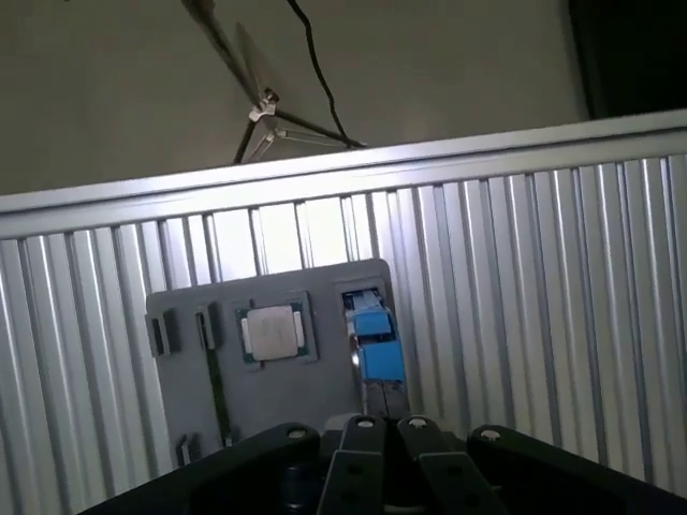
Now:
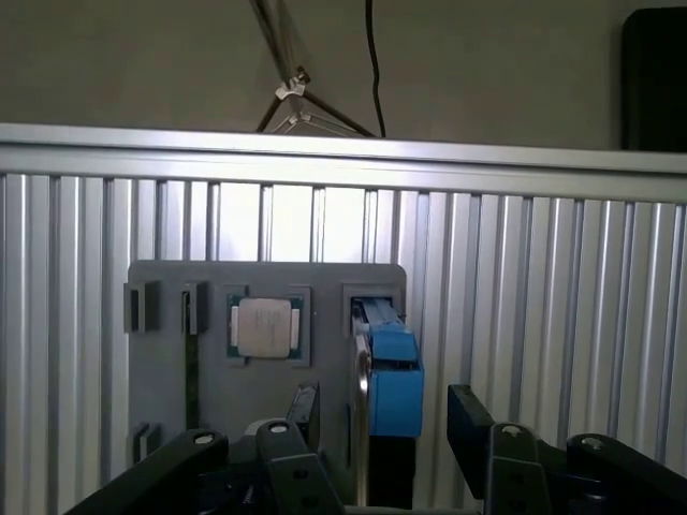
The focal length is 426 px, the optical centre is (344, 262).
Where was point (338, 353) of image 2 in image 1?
[341, 344]
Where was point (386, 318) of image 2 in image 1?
[370, 304]
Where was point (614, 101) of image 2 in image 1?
[573, 66]
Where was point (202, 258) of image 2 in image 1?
[208, 281]
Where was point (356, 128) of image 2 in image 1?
[328, 134]
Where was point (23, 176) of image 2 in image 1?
[40, 237]
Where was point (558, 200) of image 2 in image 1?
[511, 177]
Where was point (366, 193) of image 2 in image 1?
[341, 200]
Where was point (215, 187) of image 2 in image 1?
[208, 217]
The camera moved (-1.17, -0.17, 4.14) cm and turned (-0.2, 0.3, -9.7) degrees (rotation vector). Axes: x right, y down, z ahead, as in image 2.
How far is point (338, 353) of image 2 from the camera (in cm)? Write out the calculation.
In image 1: (341, 344)
Lens distortion: small
With the camera's turn undone = (341, 344) rotated by (0.2, -0.3, 9.7) degrees = (325, 341)
Shift in x = 325 - 338 = -13 px
Pixels from centre = 325 - 344 = -19 px
Depth = (focal length * move right - pixels from centre * move ahead) / shift = (426 * (-1.17) - (-19) * 4.14) / (-13) = (-498.42 - (-78.66)) / (-13) = -419.76 / (-13) = 32.3 cm
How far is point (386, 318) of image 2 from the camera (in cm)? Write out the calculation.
In image 1: (370, 304)
Lens distortion: small
With the camera's turn undone = (370, 304) rotated by (0.2, -0.3, 9.7) degrees = (360, 306)
Shift in x = 360 - 386 = -26 px
Pixels from centre = 360 - 344 = 16 px
Depth = (focal length * move right - pixels from centre * move ahead) / shift = (426 * (-1.17) - 16 * 4.14) / (-26) = (-498.42 - 66.24) / (-26) = -564.66 / (-26) = 21.7 cm
